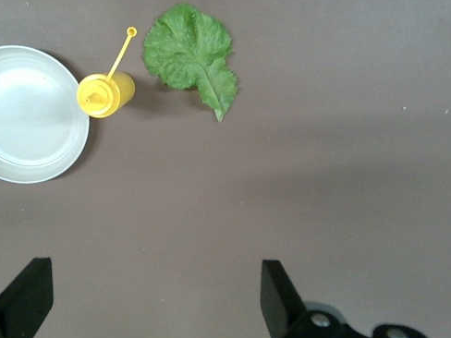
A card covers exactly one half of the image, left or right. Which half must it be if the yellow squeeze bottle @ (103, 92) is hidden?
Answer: Left.
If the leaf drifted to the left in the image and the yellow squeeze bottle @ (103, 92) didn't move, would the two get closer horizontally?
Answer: Yes.
